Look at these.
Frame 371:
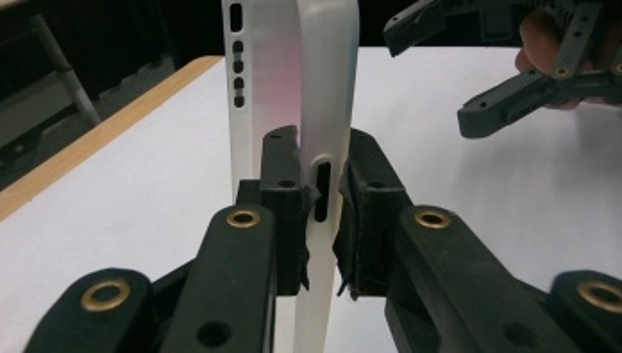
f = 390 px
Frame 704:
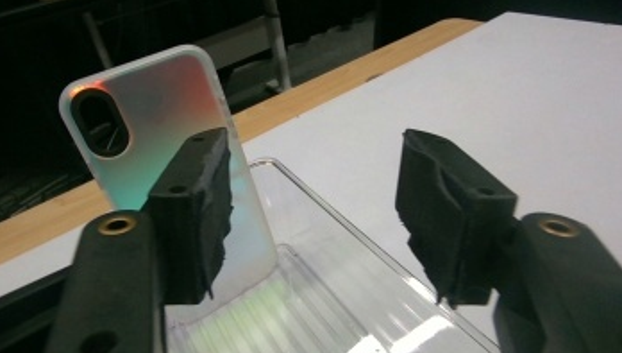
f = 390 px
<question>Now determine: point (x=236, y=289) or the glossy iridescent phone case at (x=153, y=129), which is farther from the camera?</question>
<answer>Point (x=236, y=289).</answer>
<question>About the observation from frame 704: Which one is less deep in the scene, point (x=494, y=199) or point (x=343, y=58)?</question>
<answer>Point (x=494, y=199).</answer>
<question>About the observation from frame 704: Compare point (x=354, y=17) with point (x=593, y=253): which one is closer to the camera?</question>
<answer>Point (x=593, y=253).</answer>
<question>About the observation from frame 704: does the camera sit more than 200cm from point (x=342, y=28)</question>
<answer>Yep.</answer>
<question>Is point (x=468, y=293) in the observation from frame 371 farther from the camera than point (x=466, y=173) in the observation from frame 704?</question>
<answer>Nope.</answer>
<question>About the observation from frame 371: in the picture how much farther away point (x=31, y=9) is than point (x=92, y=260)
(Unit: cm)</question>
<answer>69.7cm.</answer>
